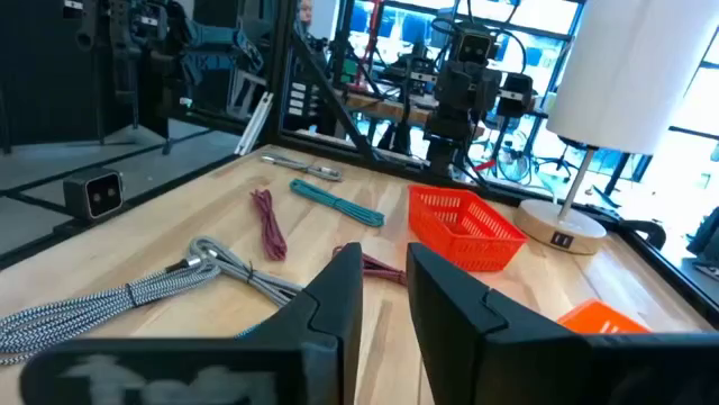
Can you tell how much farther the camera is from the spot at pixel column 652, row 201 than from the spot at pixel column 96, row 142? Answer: roughly 0.717 m
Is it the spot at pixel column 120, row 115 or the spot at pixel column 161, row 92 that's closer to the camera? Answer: the spot at pixel column 161, row 92
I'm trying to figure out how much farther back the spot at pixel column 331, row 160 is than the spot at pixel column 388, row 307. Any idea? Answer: roughly 0.400 m
